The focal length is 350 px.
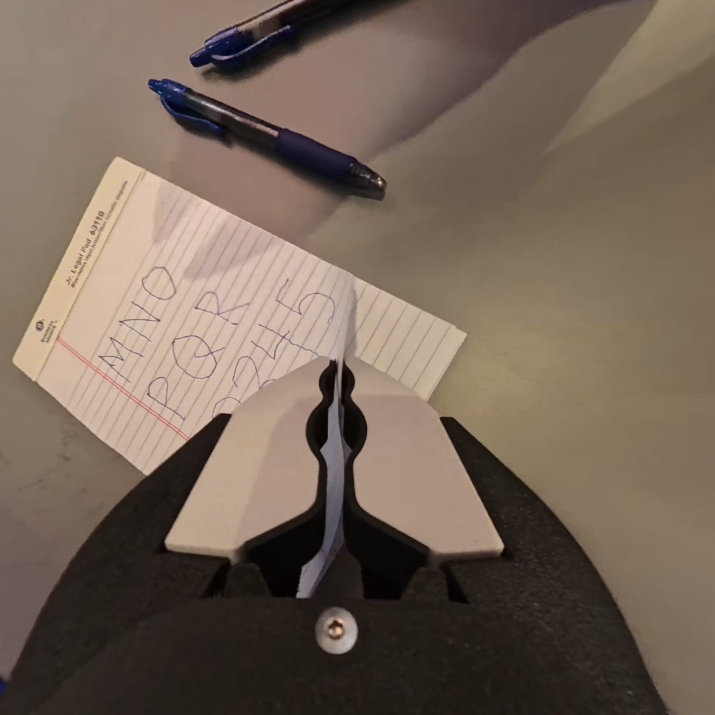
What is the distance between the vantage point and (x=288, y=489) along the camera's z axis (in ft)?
0.24

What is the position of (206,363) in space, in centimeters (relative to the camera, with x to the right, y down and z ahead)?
(-7.3, 0.3, 16.6)

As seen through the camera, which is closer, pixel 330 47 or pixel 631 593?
pixel 631 593

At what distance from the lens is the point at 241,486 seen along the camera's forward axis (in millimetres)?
72

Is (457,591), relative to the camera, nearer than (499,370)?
Yes

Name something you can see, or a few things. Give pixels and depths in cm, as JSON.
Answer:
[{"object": "lined notepad", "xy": [402, 338], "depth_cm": 14.9}]

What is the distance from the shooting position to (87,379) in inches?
7.06

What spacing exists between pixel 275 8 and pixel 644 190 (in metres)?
0.18

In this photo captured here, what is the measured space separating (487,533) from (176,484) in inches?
2.50

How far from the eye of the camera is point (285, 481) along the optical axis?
74 mm

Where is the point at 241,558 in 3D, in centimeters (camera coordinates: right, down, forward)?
(-2.1, 3.5, 5.9)

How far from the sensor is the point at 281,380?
109mm

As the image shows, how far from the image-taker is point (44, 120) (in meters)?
0.21

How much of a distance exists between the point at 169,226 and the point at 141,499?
157 mm

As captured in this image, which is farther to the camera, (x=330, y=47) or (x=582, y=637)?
(x=330, y=47)

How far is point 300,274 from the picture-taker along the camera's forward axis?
0.533 ft

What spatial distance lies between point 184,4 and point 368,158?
5.70 inches

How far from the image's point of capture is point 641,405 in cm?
12.9
